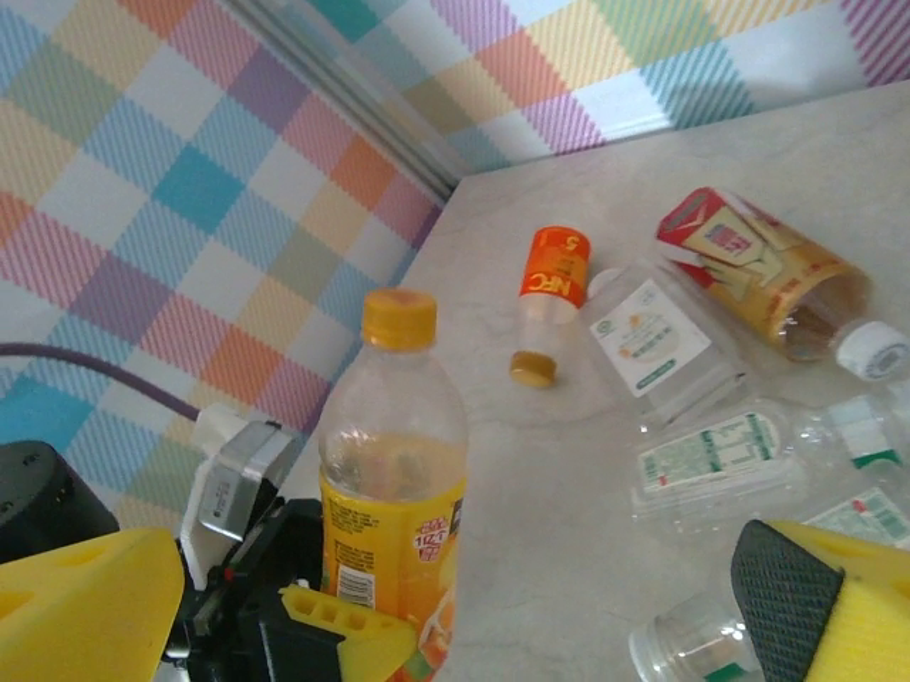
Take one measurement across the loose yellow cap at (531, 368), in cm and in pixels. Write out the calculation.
Real size ≈ 3.9 cm
Endpoints: (511, 364), (556, 373)
Size in the image = √((556 − 511)² + (373 − 364)²) = 46 px
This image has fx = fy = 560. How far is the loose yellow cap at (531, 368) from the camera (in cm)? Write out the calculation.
Depth = focal length × real size ÷ size in the image = 560 × 3.9 ÷ 46 = 47.5 cm
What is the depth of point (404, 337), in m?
0.221
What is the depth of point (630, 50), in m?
0.529
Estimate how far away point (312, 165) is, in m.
0.819
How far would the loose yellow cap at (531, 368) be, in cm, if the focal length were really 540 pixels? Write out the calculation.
Depth = focal length × real size ÷ size in the image = 540 × 3.9 ÷ 46 = 45.8 cm
